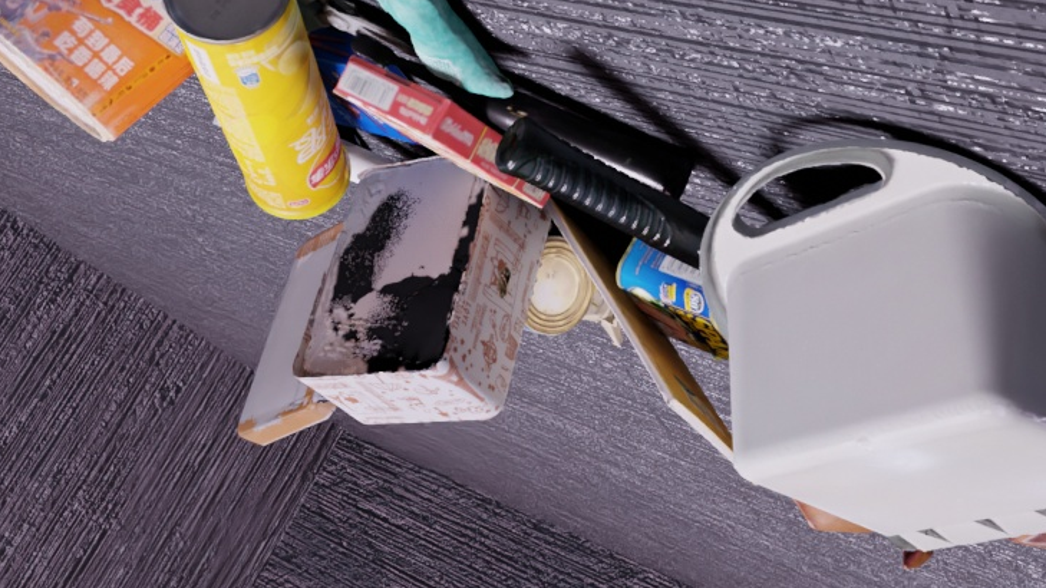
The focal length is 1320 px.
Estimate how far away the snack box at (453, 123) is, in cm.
80.0
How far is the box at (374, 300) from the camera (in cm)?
95.1
